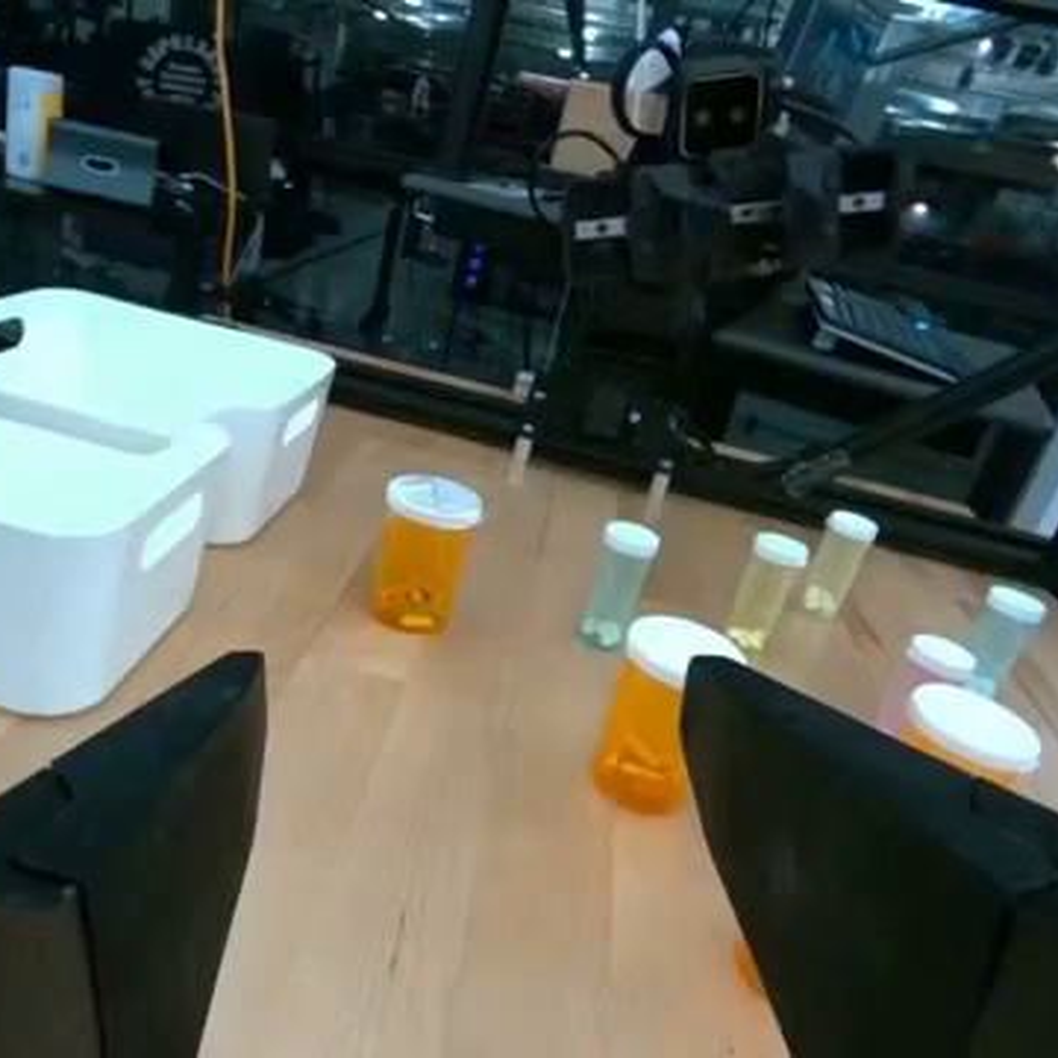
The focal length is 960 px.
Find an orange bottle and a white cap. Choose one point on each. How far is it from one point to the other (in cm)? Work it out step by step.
Orange bottle: at (639, 774), depth ≈ 37.0 cm
White cap: at (430, 501), depth ≈ 44.7 cm
Offset across the image ≈ 13.4 cm
Depth offset = 44.7 - 37.0 = 7.7 cm
Distance = sqrt(offset across the image^2 + depth offset^2) = sqrt(13.4^2 + 7.7^2) = 15.5 cm
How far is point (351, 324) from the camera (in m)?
2.731
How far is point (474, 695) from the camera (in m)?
0.427
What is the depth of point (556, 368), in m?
0.732
